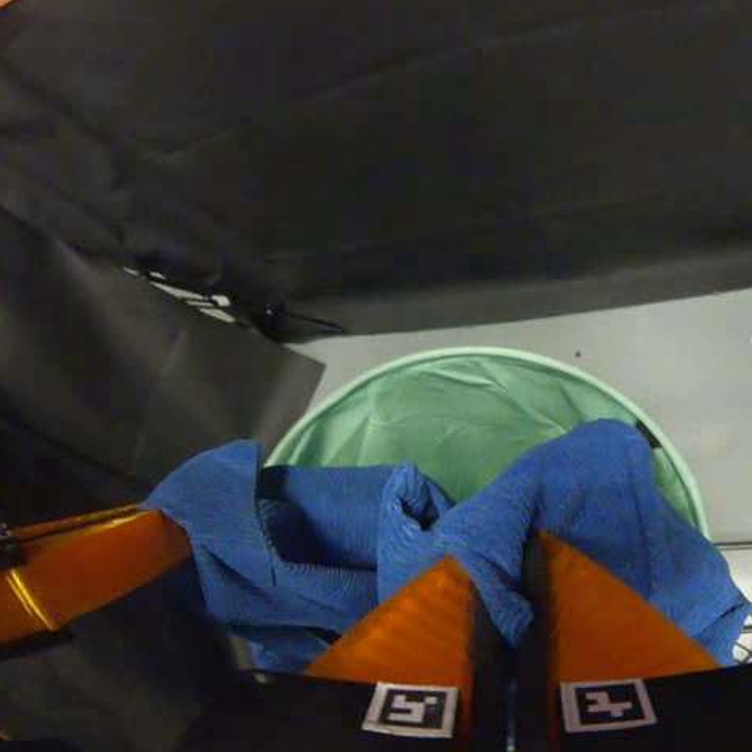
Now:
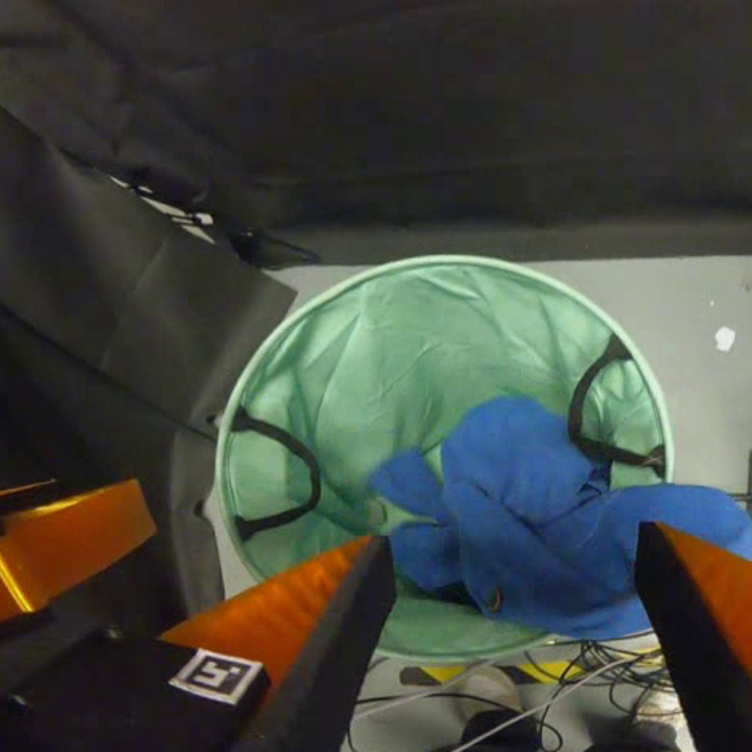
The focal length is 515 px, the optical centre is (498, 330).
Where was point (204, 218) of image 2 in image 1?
[221, 300]
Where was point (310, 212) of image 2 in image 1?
[327, 283]
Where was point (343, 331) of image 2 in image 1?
[358, 428]
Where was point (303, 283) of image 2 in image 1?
[330, 356]
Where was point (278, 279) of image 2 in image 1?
[304, 353]
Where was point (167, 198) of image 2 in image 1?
[180, 282]
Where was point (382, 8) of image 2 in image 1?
[358, 71]
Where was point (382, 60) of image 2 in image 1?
[369, 124]
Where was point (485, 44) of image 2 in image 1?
[473, 95]
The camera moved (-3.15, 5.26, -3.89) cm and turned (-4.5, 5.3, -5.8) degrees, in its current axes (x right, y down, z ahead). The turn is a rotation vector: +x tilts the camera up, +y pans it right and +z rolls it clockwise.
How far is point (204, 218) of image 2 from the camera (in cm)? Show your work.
Match in image 1: (221, 300)
Lens distortion: too large to triangulate
Depth ≈ 95.9 cm
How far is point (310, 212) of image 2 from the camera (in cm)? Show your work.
Match in image 1: (327, 283)
Lens distortion: too large to triangulate
Depth ≈ 98.5 cm
